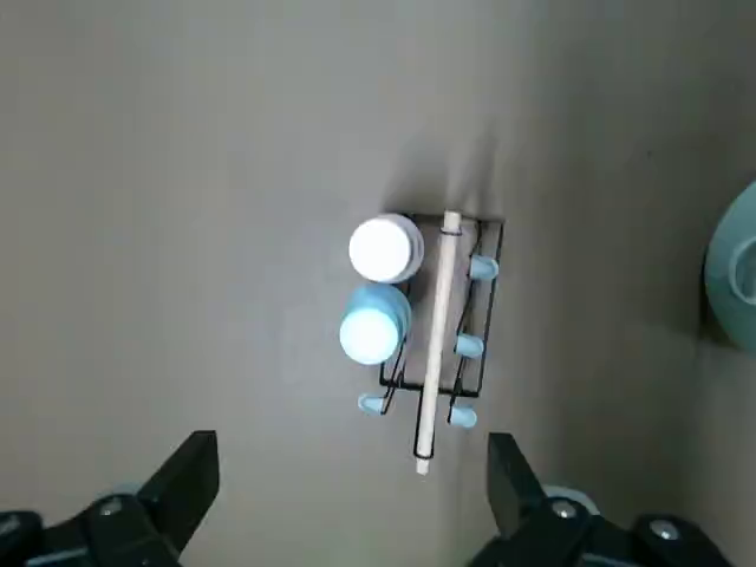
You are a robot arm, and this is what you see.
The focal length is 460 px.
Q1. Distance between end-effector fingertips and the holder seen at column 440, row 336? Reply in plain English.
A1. From the end effector fingertips to the holder seen at column 440, row 336 it is 26.6 cm.

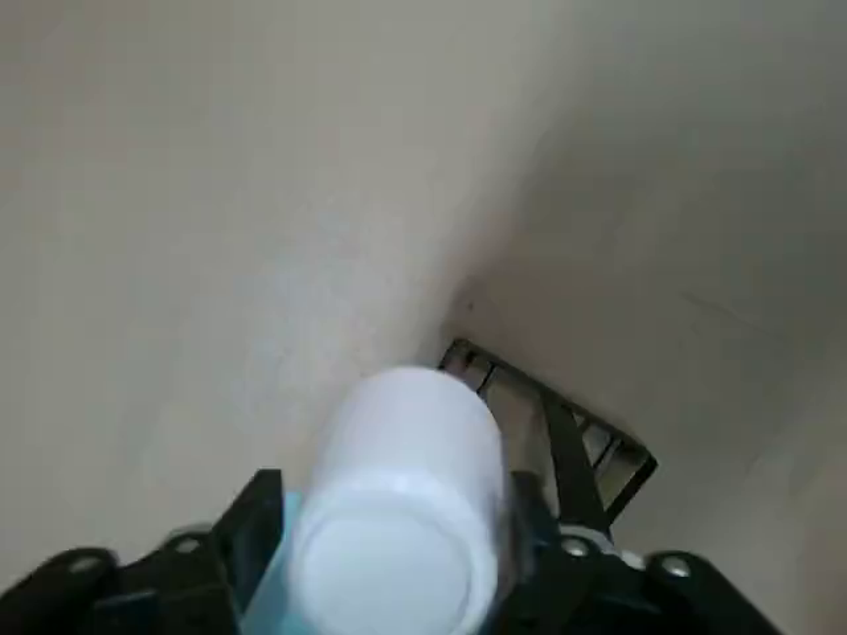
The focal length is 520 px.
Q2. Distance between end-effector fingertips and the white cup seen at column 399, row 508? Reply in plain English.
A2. From the end effector fingertips to the white cup seen at column 399, row 508 it is 3.4 cm.

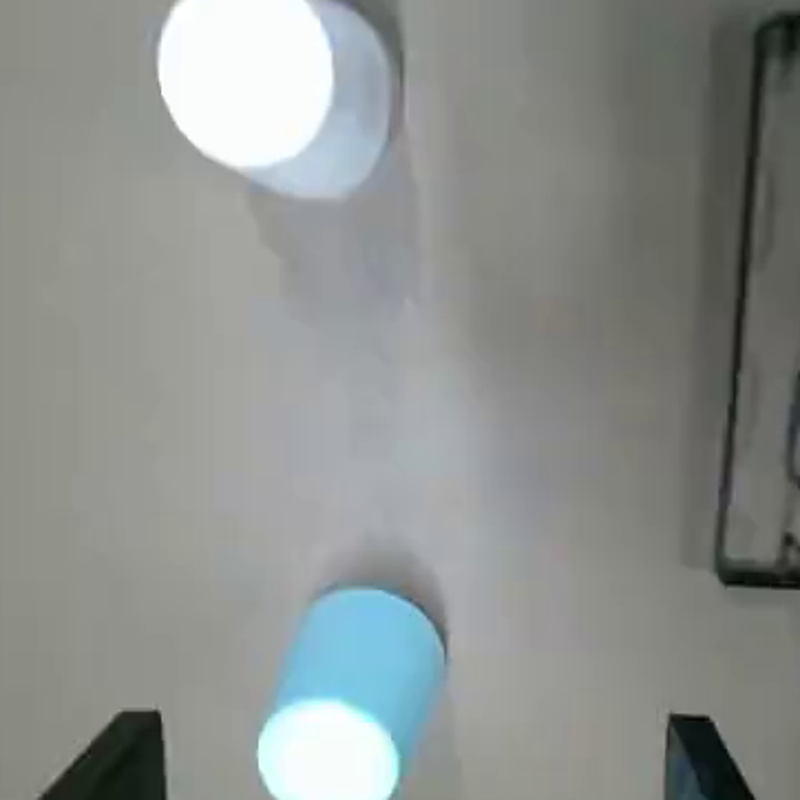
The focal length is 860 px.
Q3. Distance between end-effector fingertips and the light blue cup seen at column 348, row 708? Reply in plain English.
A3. From the end effector fingertips to the light blue cup seen at column 348, row 708 it is 17.5 cm.

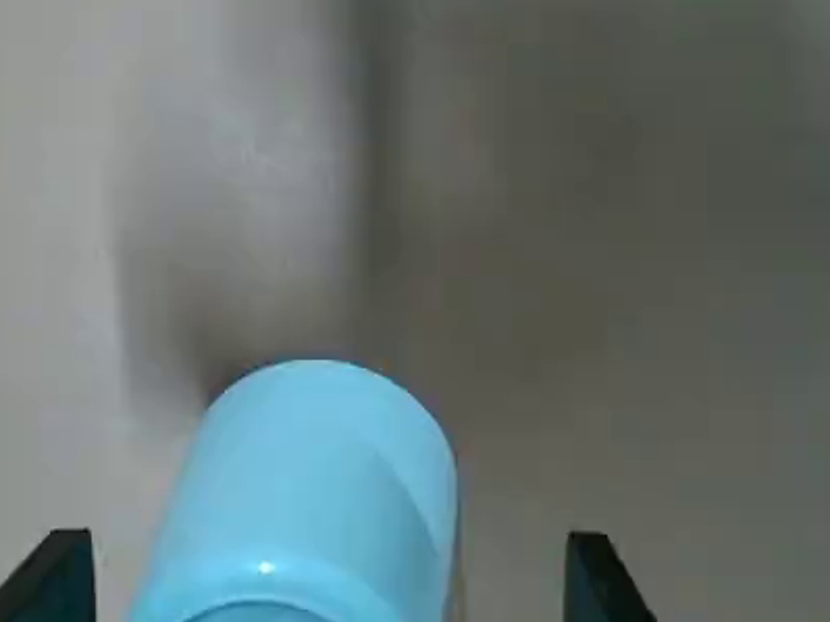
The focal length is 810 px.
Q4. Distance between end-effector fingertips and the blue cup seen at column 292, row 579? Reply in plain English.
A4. From the end effector fingertips to the blue cup seen at column 292, row 579 it is 2.7 cm.

